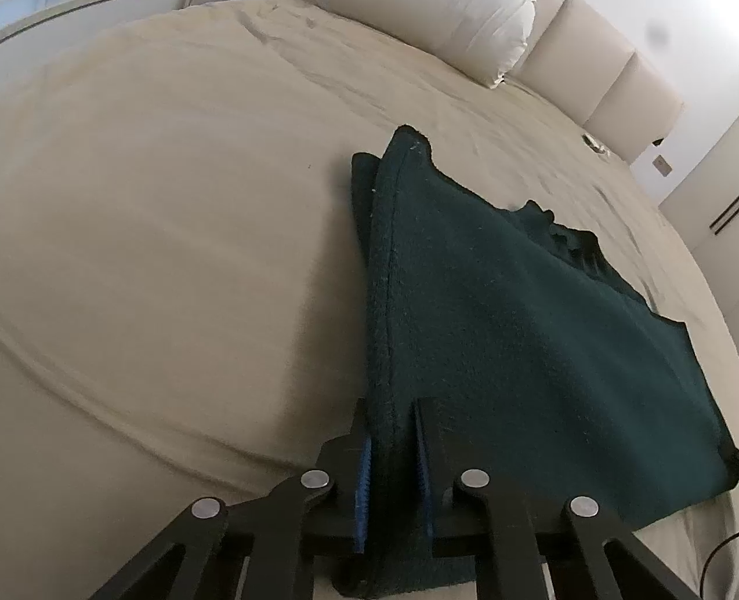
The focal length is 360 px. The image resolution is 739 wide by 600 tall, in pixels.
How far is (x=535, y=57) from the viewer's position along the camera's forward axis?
4.101ft

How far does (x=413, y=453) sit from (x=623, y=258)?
21.92 inches

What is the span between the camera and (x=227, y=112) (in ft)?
0.796

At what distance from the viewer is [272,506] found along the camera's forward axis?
0.067 m

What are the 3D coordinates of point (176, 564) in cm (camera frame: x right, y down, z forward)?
(-4.0, 5.2, 5.0)

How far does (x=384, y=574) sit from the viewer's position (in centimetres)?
9.4

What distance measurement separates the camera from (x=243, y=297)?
0.155m

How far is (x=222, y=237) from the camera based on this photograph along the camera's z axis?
170 mm

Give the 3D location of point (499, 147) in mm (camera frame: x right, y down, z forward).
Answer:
(194, -235, 491)

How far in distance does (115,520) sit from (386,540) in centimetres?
9.2

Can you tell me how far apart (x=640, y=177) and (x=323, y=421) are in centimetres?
253.2

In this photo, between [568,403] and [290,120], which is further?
[290,120]

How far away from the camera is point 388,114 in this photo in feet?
1.228

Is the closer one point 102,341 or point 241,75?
point 102,341

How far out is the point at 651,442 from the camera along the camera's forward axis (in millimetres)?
200

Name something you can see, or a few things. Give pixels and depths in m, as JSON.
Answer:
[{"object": "beige bed", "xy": [143, 232], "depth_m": 0.150}, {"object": "cloth", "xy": [509, 349], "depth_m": 0.177}]

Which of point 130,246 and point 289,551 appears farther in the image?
point 130,246

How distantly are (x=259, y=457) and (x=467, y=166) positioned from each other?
1.188 feet
